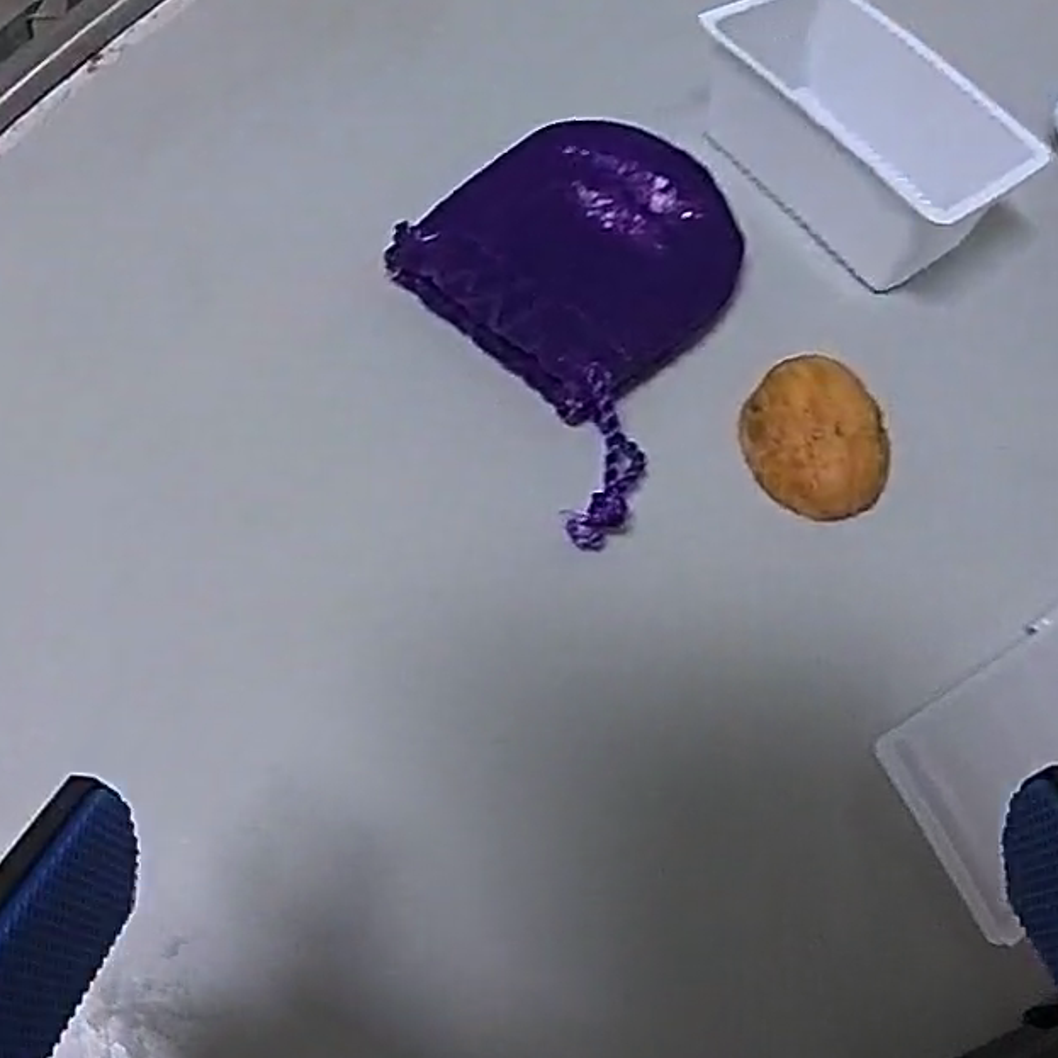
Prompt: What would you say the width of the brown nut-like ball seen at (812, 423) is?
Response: 0.030 meters.

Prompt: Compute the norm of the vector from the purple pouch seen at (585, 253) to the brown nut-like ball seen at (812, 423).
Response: 0.061 meters.

